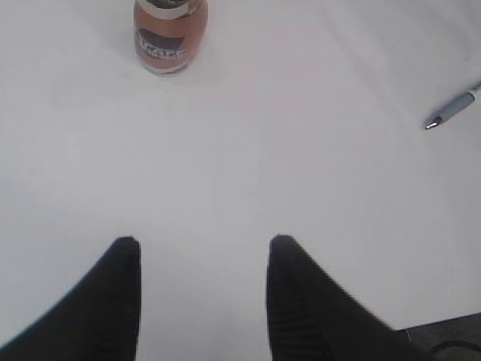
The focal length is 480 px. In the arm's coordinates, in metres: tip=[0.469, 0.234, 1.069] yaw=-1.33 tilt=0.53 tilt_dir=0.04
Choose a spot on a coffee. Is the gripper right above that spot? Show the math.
Coffee: at (171, 7)
Going straight down, the gripper lands at: (158, 234)
Offset right in the image ≈ 0.002 m
Offset up in the image ≈ 0.153 m
Image right, in the arm's axes = (cos(yaw), sin(yaw)) = (cos(-1.33), sin(-1.33)) = (0.238, -0.971)
Image up, in the arm's axes = (-sin(yaw), cos(yaw)) = (0.971, 0.238)
Move = offset right · image right + offset up · image up = 0.002 · (0.238, -0.971) + 0.153 · (0.971, 0.238) = (0.149, 0.034) m
Target = tip + move = (0.469, 0.234) + (0.149, 0.034) = (0.618, 0.268) m
Length of the move = √(0.149² + 0.034²) = 0.153 m
Lined up (within 0.02 m)? 0.153 ≥ 0.02, so no
